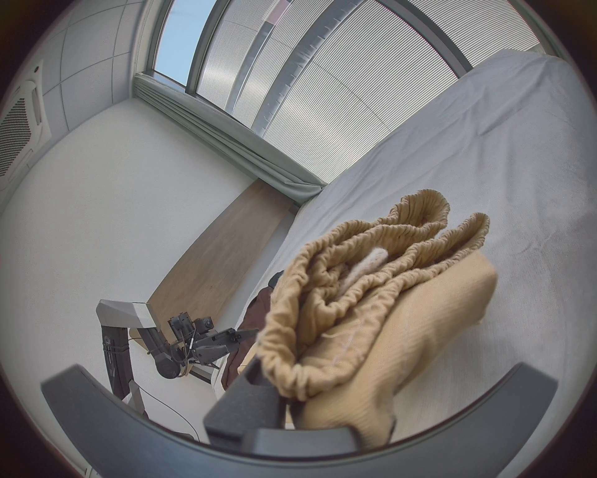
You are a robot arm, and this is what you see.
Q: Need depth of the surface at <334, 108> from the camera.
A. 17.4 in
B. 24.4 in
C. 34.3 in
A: C.
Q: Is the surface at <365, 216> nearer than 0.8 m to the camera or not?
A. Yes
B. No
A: A.
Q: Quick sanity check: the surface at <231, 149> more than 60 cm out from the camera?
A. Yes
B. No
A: A.
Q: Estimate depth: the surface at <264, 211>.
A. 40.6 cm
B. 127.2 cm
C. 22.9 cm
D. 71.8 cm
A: B.
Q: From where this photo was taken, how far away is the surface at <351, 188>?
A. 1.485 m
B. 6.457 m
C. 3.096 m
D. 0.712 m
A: D.
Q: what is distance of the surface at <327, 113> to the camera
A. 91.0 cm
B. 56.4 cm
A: A.
